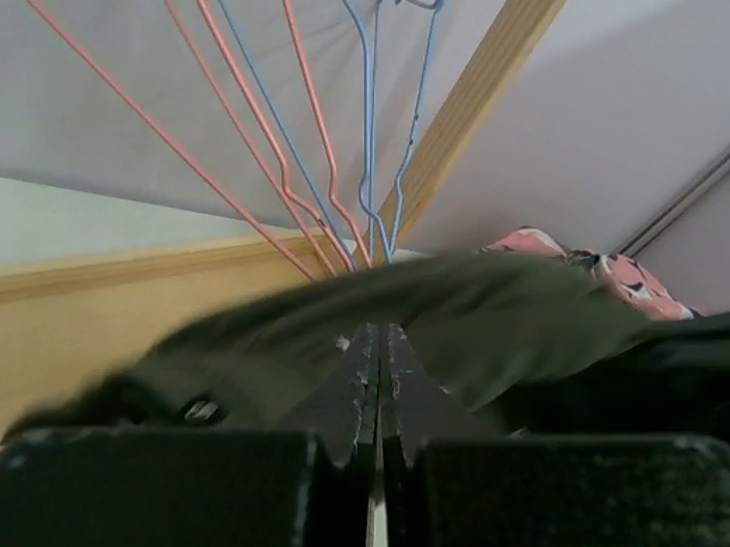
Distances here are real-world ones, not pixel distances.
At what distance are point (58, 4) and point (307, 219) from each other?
440 mm

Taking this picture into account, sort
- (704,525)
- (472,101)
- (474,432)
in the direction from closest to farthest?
(704,525), (474,432), (472,101)

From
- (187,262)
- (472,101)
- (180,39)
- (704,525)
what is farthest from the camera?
(187,262)

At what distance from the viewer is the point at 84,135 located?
0.719m

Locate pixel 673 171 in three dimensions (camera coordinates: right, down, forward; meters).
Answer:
(0.559, -0.185, 0.970)

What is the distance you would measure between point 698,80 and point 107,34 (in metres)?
0.818

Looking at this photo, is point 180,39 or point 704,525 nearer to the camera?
point 704,525

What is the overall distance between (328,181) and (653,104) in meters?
0.521

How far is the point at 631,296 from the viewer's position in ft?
2.394

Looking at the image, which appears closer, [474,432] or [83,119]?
[474,432]

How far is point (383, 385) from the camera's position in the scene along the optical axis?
0.101 metres

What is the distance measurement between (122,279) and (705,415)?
0.659m

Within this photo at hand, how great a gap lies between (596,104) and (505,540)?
89.6cm

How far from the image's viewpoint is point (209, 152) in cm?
77.1

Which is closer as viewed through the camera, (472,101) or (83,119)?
(472,101)

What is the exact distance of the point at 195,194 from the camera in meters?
0.832

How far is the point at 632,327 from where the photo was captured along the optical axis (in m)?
0.199

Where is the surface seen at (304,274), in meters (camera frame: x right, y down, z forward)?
(-0.092, 0.000, 0.836)

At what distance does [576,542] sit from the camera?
0.030 meters

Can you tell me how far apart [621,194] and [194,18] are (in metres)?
0.779

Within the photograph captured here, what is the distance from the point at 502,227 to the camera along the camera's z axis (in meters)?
1.016

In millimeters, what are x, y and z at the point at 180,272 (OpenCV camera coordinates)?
(-247, -2, 739)

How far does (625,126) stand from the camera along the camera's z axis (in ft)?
2.827
